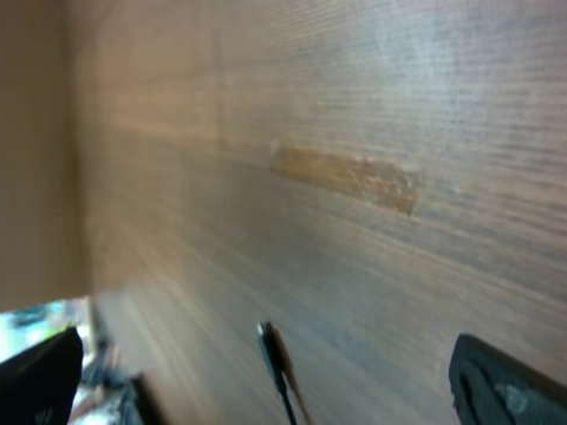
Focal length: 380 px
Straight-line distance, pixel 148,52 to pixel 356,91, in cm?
25.8 cm

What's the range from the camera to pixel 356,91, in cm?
15.0 cm

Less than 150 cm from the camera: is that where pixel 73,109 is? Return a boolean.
true

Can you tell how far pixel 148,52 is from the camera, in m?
0.337 m

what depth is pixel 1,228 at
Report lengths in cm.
72.0 cm

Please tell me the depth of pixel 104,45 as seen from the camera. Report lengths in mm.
467 mm

